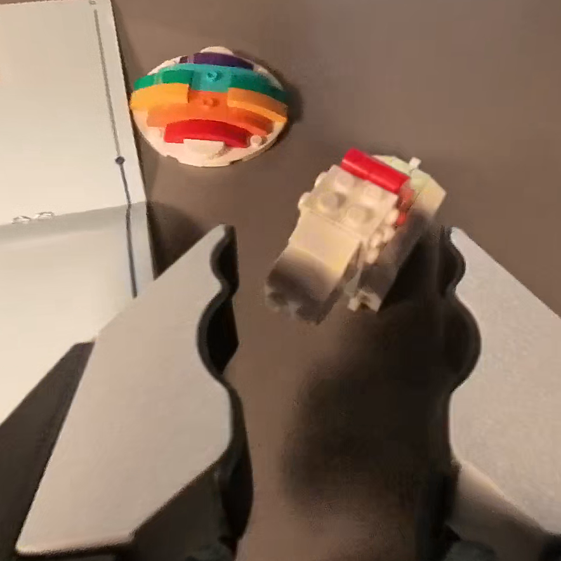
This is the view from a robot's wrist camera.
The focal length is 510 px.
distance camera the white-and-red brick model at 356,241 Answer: The camera is 0.124 meters from the white-and-red brick model at 356,241.
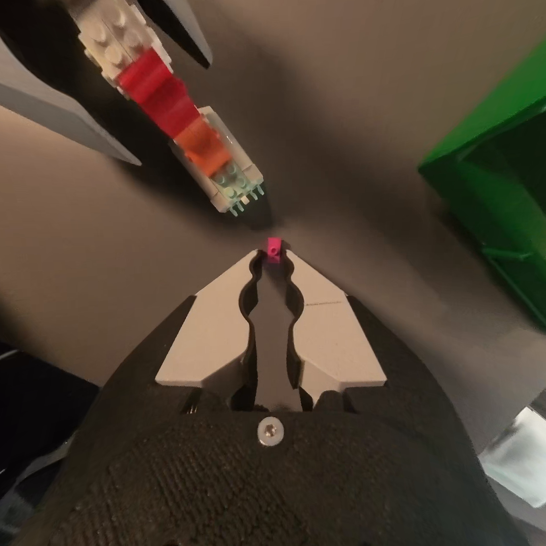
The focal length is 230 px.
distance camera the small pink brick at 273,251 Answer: The camera is 0.147 meters from the small pink brick at 273,251.
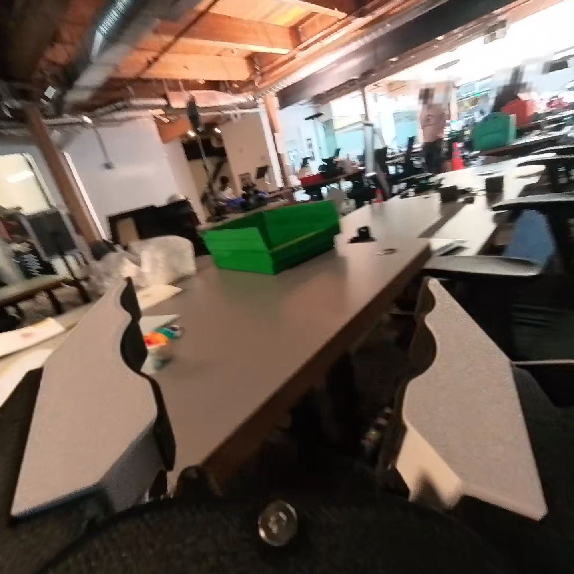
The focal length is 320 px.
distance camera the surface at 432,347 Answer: The camera is 0.093 meters from the surface at 432,347.
